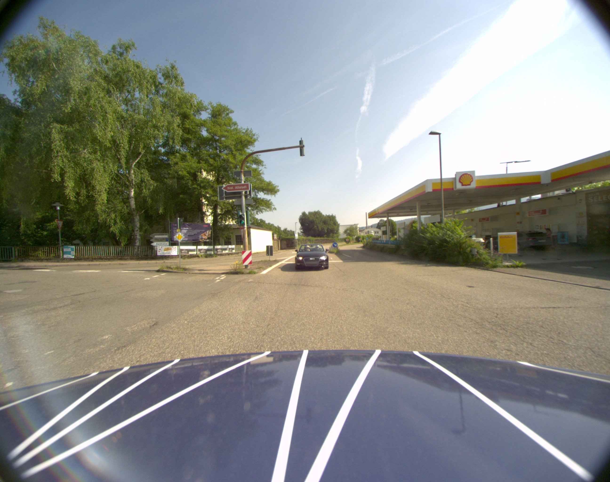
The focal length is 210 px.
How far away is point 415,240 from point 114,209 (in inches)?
877

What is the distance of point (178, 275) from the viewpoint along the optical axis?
1080 cm

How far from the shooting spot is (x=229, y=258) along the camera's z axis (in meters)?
20.3

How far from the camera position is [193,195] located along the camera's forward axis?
17608 mm

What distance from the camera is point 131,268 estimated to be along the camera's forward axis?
13.2 metres

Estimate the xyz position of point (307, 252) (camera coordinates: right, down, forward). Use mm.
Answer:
(93, 564, 13746)

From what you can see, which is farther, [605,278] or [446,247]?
[446,247]

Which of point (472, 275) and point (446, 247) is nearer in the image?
point (472, 275)

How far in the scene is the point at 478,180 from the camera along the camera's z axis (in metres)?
14.4

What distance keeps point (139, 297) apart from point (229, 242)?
21550 millimetres

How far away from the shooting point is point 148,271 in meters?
12.0

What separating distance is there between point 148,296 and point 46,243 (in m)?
23.7

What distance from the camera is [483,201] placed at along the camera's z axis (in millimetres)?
20253

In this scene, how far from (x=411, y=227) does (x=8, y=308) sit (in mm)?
58205

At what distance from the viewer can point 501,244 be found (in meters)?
10.3

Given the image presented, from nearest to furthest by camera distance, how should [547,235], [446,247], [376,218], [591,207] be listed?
[446,247] < [591,207] < [547,235] < [376,218]

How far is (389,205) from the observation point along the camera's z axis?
76.0 ft

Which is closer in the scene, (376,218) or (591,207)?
(591,207)

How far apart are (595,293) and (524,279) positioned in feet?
7.29

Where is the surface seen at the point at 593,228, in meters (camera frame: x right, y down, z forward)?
(21.96, -1.17, 16.38)

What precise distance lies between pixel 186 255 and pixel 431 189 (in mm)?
19942

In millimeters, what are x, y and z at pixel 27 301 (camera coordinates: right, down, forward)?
(-8166, 1698, 6274)

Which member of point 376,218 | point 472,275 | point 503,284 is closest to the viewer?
point 503,284
